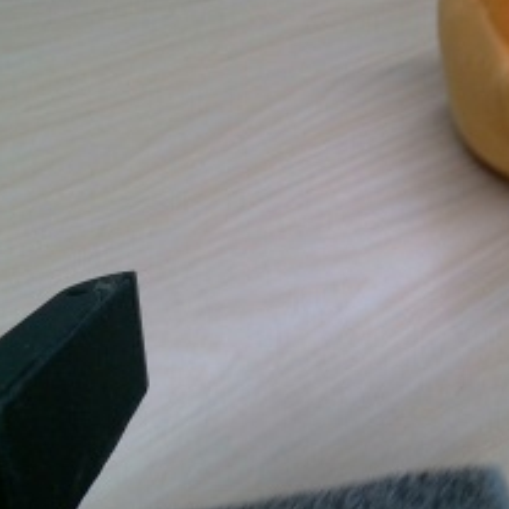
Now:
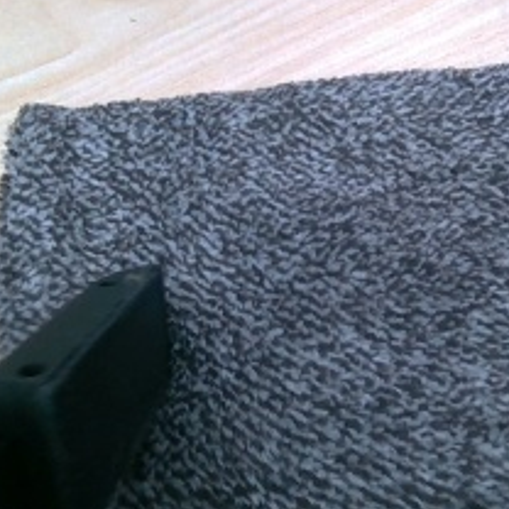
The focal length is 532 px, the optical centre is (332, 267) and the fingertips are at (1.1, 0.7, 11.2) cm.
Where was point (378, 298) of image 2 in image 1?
out of view
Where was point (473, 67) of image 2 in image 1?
[349, 487]
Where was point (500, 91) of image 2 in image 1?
out of view
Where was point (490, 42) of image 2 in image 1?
[371, 438]
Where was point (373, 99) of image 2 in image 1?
out of view
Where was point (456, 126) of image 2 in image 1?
out of view
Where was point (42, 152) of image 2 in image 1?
out of view
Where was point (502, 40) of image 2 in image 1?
[380, 436]
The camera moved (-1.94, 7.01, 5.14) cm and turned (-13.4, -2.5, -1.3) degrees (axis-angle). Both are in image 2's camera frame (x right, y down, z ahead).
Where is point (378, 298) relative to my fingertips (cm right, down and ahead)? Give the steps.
Same point in image 1: out of view, so can't triangulate
Estimated depth ≈ 9.6 cm
Right of the camera = (x − centre x) × depth ÷ focal length = (378 − 332) × 9.6 ÷ 532 = 0.8 cm
Down from the camera = (y − centre y) × depth ÷ focal length = (298 − 267) × 9.6 ÷ 532 = 0.6 cm
Offset = (right, down, depth) − fingertips = (0.8, 0.6, 9.6) − (1.1, 0.7, 11.2) = (-0.3, -0.1, -1.6) cm
If I closed now, would that point be between the fingertips? yes
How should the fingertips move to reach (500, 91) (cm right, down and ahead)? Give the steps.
Same point in image 1: out of view, so can't triangulate
Estimated depth ≈ 11.7 cm
Right of the camera = (x − centre x) × depth ÷ focal length = (500 − 332) × 11.7 ÷ 532 = 3.7 cm
Down from the camera = (y − centre y) × depth ÷ focal length = (91 − 267) × 11.7 ÷ 532 = -3.9 cm
Offset = (right, down, depth) − fingertips = (3.7, -3.9, 11.7) − (1.1, 0.7, 11.2) = (2.6, -4.6, 0.5) cm
If I closed now, would that point be between the fingertips? no
